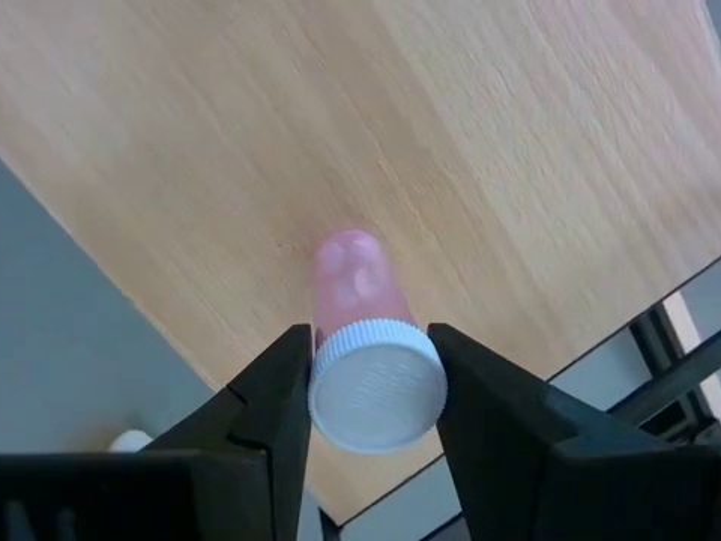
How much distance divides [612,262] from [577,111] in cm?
5.3

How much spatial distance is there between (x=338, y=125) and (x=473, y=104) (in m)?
0.04

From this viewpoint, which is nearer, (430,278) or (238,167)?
(238,167)

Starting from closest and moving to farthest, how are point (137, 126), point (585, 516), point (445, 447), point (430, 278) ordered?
point (585, 516) → point (445, 447) → point (137, 126) → point (430, 278)

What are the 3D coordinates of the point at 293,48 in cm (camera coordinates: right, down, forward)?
(-1.9, -6.2, 13.5)

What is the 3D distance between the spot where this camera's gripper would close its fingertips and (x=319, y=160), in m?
0.06

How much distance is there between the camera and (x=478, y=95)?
149 millimetres

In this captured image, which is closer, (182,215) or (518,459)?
(518,459)

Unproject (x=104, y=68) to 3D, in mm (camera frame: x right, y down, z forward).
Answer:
(-68, -54, 126)

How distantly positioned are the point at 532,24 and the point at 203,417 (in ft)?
0.47

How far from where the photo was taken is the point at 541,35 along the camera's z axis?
0.15 m

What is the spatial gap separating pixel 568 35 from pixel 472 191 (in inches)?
2.12

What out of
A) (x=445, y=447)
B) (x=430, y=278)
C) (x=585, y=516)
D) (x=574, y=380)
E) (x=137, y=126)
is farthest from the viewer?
(x=574, y=380)

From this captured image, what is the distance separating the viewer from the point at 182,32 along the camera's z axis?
128 mm

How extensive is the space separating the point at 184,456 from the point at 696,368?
0.16m

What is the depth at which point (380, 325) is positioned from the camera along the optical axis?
86 millimetres

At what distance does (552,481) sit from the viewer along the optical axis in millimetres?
63

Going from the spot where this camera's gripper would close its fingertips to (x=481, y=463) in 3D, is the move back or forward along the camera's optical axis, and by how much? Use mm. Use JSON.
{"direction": "back", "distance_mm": 25}

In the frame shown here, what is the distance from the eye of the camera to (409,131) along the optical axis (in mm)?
148

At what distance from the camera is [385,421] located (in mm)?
91

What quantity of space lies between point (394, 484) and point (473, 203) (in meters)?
0.10

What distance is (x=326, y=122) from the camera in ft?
0.47

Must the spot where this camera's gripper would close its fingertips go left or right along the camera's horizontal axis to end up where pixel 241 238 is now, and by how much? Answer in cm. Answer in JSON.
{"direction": "left", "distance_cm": 4.1}

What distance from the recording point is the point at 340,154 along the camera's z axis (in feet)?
0.48

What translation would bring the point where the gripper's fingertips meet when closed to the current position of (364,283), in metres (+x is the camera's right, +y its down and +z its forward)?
(-0.004, -0.015, 0.019)

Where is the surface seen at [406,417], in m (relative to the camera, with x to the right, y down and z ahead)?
(0.008, 0.027, 0.091)

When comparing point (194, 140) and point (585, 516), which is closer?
point (585, 516)
